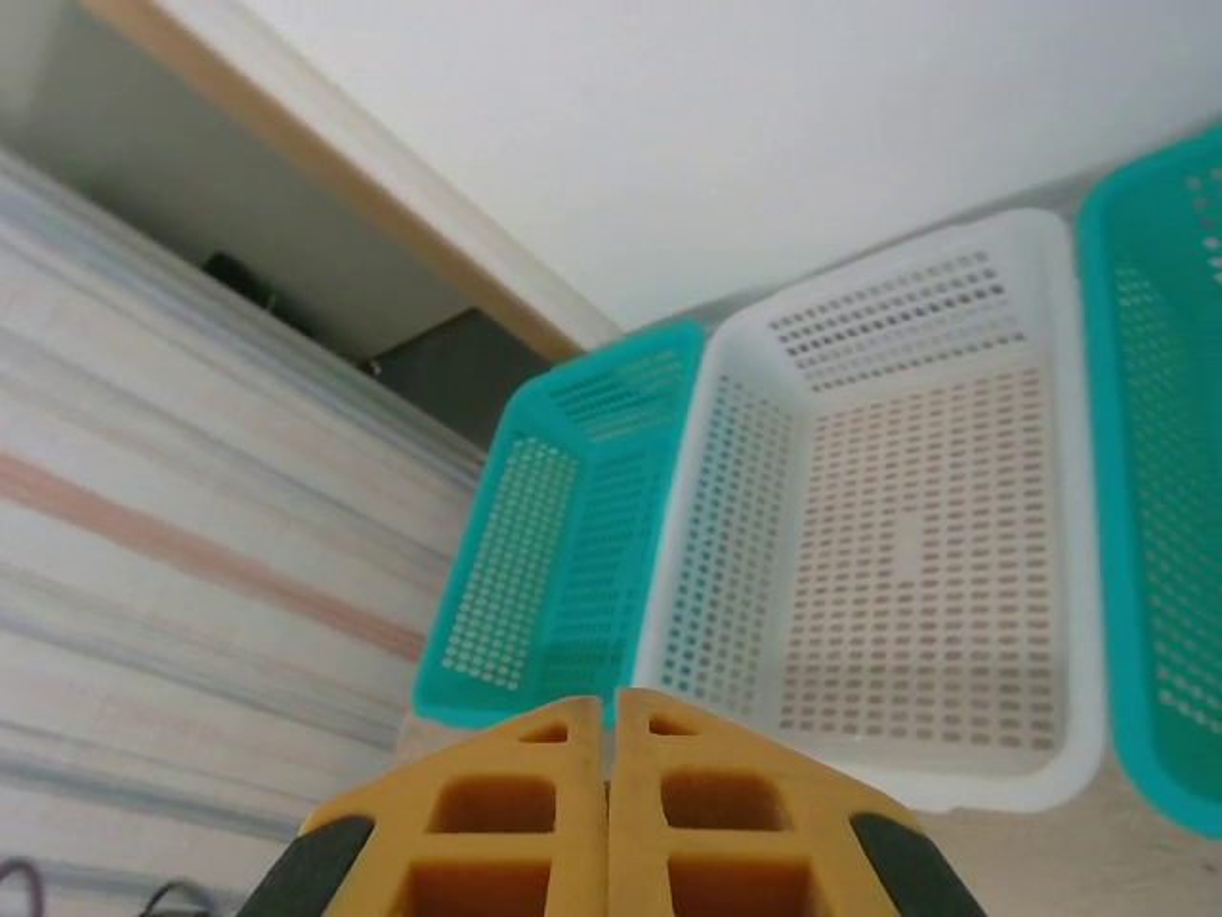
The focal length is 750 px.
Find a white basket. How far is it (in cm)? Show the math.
Pixel: (875, 593)
Endpoints: (664, 530), (1093, 506)
Span in pixels = sqrt((1093 - 664)**2 + (530 - 506)**2) = 430 px
Actual span ~ 26.4 cm
Distance = focal length * actual span / span in pixels = 750 * 26.4 / 430 = 46.0 cm
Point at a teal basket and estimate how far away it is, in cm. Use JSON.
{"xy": [1152, 220], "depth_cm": 42.5}
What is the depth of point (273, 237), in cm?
323.5
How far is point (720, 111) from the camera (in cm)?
54.3
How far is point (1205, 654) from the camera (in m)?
0.34
